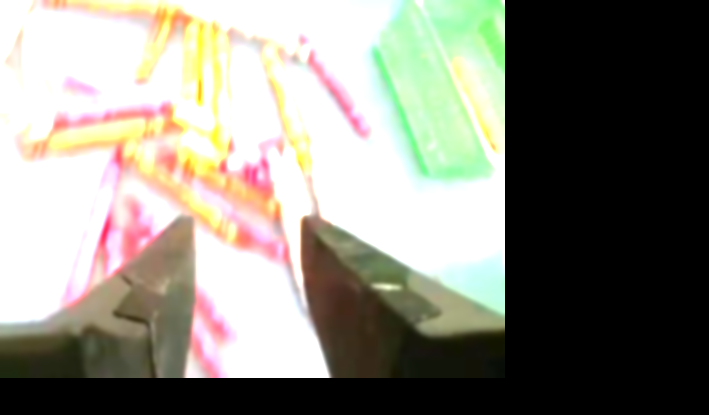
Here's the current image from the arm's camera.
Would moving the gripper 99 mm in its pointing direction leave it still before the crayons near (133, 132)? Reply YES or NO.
YES

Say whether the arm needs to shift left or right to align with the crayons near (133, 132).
left

